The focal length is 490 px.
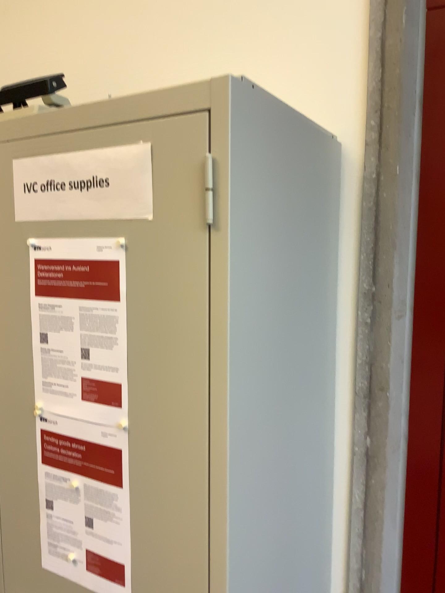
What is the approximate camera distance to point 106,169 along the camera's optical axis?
2.44ft

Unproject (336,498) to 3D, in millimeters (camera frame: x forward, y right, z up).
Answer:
(1151, 267, -485)

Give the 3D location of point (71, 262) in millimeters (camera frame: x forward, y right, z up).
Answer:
(793, -240, 45)

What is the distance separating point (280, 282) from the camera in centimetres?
81

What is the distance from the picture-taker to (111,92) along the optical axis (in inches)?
55.7

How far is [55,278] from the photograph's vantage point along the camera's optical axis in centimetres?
82

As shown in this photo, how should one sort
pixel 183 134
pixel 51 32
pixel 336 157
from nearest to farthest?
1. pixel 183 134
2. pixel 336 157
3. pixel 51 32

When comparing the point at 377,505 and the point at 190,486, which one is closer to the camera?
the point at 190,486

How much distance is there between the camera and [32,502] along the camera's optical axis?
2.96 ft

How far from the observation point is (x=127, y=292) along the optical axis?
2.45 feet

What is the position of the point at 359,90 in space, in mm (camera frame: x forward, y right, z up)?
(1065, 297, 431)

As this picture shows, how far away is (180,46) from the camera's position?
4.19 ft

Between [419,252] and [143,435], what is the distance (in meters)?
0.72

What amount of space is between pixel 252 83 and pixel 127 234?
29 centimetres

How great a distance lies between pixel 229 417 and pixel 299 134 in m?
0.49

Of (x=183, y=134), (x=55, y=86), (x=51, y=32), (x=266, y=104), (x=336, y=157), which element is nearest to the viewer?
(x=183, y=134)

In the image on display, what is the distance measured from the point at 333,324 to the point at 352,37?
0.62 m

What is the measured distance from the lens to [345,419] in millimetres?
1141

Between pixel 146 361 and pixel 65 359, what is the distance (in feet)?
0.57

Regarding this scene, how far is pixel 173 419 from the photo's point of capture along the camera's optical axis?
720 millimetres

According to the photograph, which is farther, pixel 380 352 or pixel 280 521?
pixel 380 352

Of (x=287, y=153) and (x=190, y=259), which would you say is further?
(x=287, y=153)

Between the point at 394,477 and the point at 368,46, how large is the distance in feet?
3.09
